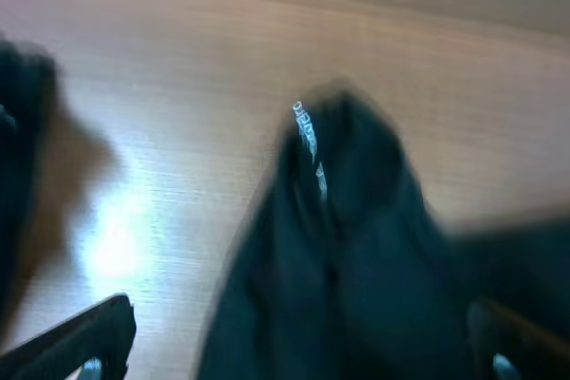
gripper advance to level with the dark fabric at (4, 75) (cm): 17
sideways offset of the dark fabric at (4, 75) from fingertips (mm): left by 206
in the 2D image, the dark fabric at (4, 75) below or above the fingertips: above
